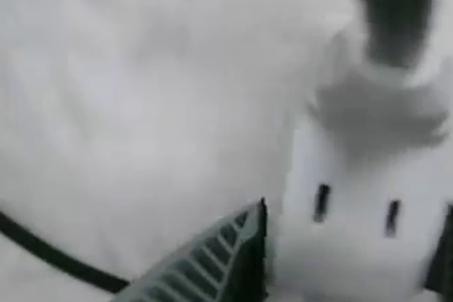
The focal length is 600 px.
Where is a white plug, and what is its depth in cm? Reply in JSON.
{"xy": [366, 195], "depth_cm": 10.9}
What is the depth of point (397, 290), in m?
0.112
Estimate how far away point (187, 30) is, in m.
0.117
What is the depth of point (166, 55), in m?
0.119
